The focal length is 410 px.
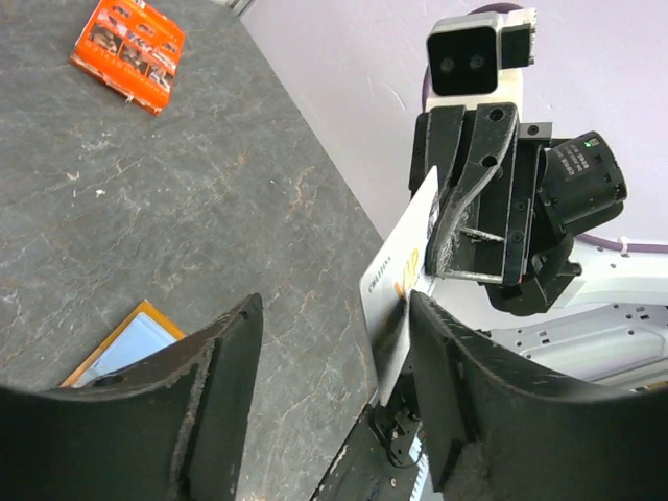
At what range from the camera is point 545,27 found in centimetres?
63.7

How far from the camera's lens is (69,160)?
368 mm

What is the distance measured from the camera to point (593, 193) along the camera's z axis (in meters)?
0.282

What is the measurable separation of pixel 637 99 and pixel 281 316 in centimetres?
62.0

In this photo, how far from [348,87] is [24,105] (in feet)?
1.832

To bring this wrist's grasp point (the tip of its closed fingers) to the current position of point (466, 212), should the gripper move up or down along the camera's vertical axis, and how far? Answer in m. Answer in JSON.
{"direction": "up", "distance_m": 0.039}

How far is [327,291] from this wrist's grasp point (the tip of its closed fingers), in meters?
0.434

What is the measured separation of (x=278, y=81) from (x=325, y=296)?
47.0cm

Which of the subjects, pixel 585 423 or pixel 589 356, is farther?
pixel 589 356

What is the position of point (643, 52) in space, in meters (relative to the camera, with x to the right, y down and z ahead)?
(0.449, -0.294, 0.599)

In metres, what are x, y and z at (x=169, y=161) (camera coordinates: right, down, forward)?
(-0.195, -0.104, 0.466)

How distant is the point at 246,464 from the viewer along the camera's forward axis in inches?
14.04

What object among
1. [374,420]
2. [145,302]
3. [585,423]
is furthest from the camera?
[374,420]

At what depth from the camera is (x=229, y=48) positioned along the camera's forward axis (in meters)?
0.710

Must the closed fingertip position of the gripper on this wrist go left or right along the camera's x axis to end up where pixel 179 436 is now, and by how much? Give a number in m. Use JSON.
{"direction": "left", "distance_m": 0.026}

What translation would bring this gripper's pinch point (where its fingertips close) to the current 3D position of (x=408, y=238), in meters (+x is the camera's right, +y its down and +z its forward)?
(0.027, -0.025, 0.002)

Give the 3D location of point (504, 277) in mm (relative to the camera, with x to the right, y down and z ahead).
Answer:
(92, 14, 228)

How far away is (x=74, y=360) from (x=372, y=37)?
70.8cm

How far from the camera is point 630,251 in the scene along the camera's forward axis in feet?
1.211

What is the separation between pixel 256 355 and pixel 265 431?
29.0cm

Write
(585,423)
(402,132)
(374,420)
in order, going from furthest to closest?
(402,132), (374,420), (585,423)

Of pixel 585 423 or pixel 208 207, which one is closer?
pixel 585 423

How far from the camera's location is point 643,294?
1.251 ft

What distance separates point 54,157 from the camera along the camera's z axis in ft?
1.174

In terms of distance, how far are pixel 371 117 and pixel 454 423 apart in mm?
761

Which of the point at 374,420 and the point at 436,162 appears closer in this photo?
the point at 436,162

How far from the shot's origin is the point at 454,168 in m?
0.221
